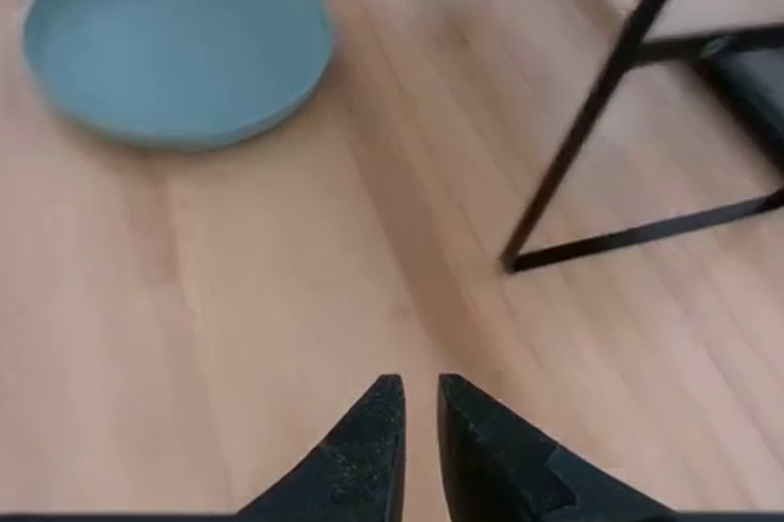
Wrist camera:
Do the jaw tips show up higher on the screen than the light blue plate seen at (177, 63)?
No.
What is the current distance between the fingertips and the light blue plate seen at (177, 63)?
Distance is 32.3 cm.
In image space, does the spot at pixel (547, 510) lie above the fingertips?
No.
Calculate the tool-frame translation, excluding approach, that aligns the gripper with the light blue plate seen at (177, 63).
Go 13.3 cm to the left and 7.0 cm up.
